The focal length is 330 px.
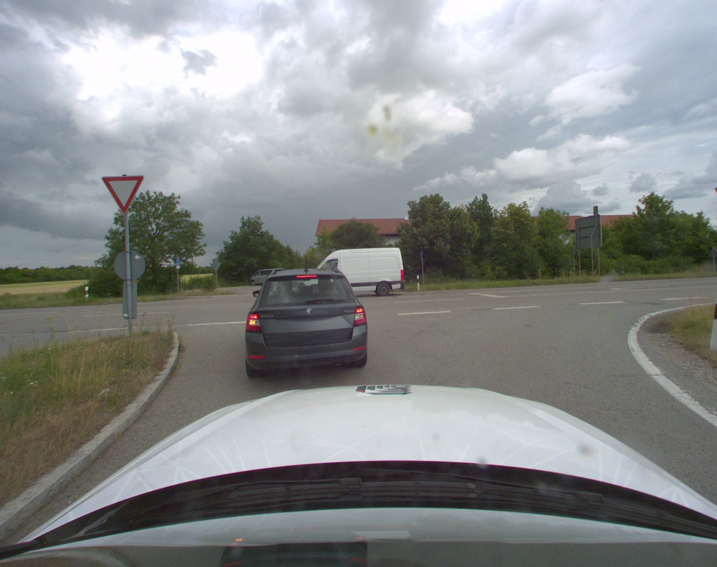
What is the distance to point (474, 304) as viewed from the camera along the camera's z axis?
11.6 m

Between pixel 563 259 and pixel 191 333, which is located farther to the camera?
pixel 563 259

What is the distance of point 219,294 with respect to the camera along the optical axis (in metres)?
26.7

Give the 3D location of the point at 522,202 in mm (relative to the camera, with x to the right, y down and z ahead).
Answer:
(15828, -7611, 30307)

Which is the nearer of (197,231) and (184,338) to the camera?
(184,338)

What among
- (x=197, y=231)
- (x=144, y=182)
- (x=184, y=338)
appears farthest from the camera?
(x=197, y=231)

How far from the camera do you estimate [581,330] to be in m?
6.65

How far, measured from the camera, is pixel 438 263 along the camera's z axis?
1312 inches

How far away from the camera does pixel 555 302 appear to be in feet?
36.5

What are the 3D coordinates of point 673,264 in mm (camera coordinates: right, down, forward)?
(31079, -1798, 30576)

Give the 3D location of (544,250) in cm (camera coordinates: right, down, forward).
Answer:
(1782, -313, 3037)

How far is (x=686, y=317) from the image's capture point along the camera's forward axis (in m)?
6.46

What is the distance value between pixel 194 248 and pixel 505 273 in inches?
1084

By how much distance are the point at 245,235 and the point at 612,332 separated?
41.8 m

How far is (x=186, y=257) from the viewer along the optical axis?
28.6m

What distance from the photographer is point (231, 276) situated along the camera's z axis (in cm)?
4431

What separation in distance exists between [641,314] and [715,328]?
2.35m

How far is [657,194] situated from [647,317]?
113ft

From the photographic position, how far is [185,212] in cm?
2909

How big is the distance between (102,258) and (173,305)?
15893mm

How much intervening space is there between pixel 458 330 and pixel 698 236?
4353cm

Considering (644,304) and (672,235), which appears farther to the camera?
(672,235)

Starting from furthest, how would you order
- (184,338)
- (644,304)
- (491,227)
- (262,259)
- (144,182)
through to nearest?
1. (262,259)
2. (491,227)
3. (644,304)
4. (184,338)
5. (144,182)
